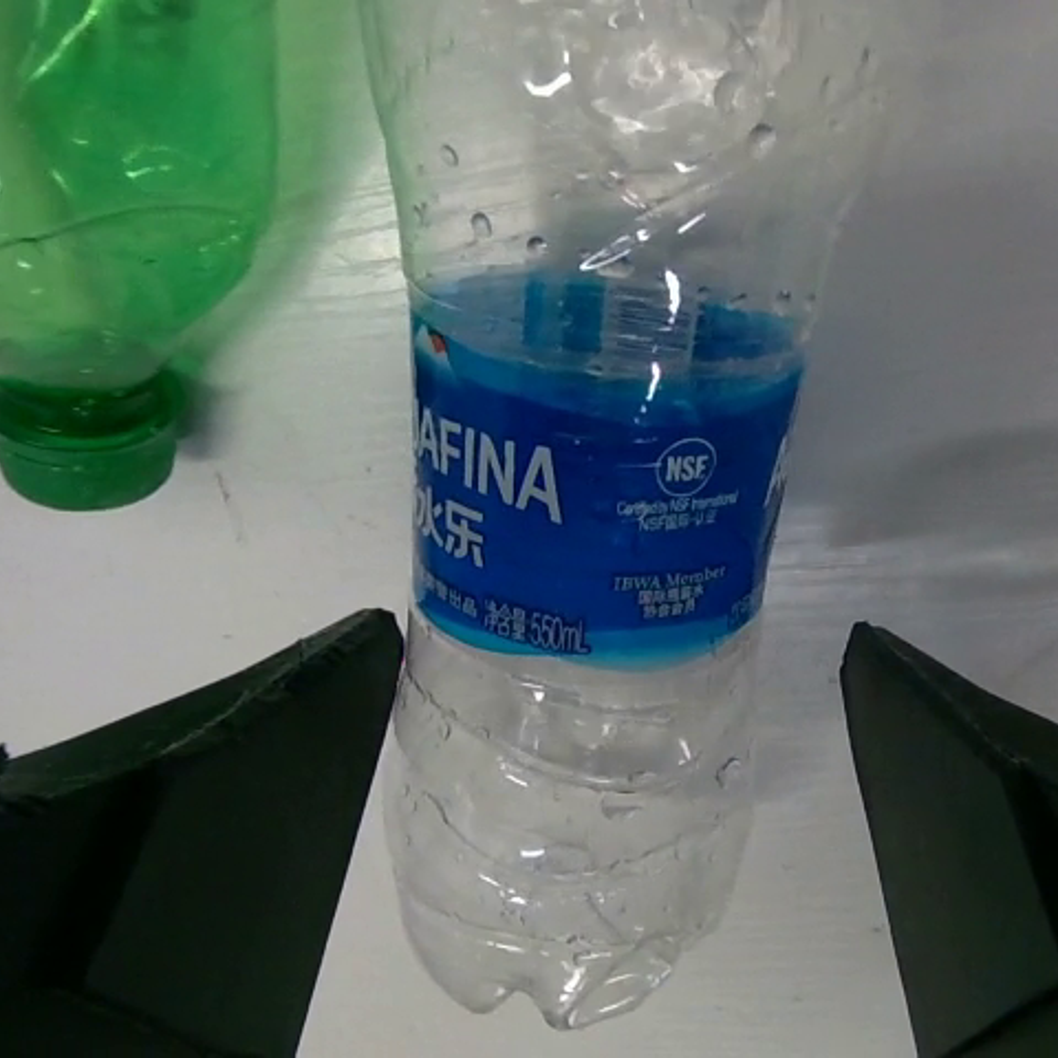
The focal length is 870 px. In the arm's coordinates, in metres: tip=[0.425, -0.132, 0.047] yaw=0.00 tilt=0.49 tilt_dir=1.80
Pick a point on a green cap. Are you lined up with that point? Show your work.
Green cap: at (76, 450)
Where the gripper would land: (617, 633)
Gap right in the image ≈ -0.099 m
Gap up in the image ≈ 0.028 m
Image right, in the arm's axes = (cos(yaw), sin(yaw)) = (cos(0.00), sin(0.00)) = (1.000, 0.000)
Image up, in the arm's axes = (-sin(yaw), cos(yaw)) = (0.000, 1.000)
Move = gap right · image right + gap up · image up = -0.099 · (1.000, 0.000) + 0.028 · (0.000, 1.000) = (-0.099, 0.028) m
New position = tip + move = (0.425, -0.132) + (-0.099, 0.028) = (0.326, -0.104) m
Length of the move = √((-0.099)² + 0.028²) = 0.103 m
Lined up (within 0.02 m)? 0.103 ≥ 0.02, so no
